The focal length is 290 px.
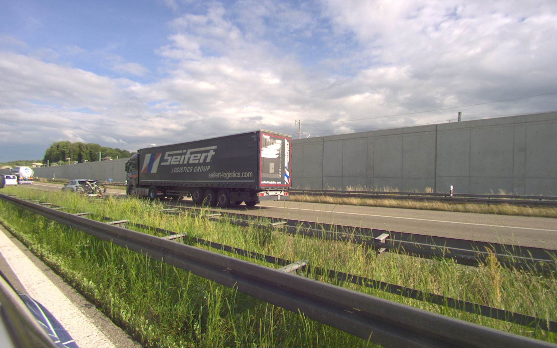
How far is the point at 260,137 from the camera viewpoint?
1422 cm

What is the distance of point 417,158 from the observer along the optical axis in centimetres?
2278

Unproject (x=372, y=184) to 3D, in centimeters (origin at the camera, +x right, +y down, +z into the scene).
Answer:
(856, 95, 2515)

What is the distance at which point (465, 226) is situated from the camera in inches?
388

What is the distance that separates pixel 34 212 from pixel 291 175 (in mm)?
9136

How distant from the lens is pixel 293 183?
42.1ft

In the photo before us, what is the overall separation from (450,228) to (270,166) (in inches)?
298

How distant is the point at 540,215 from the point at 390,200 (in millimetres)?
6846

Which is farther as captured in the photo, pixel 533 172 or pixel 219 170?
pixel 533 172

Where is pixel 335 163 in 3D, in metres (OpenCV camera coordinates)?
(5.84, -0.93, 27.61)

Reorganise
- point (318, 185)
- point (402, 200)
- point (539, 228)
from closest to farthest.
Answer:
point (539, 228)
point (318, 185)
point (402, 200)

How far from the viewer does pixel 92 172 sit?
74445mm

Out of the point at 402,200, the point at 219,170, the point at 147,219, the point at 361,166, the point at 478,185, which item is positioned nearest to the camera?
the point at 147,219

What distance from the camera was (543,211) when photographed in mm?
13329

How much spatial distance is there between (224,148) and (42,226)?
9.95m

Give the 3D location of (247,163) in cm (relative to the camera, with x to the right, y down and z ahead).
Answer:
(-136, -47, 1480)

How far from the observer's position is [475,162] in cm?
2031

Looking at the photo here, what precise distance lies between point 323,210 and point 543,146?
48.3 ft

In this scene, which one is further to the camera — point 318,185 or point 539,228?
point 318,185

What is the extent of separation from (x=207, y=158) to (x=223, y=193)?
2434 mm

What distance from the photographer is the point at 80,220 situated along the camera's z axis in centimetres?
562

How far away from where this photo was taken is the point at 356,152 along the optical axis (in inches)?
1030
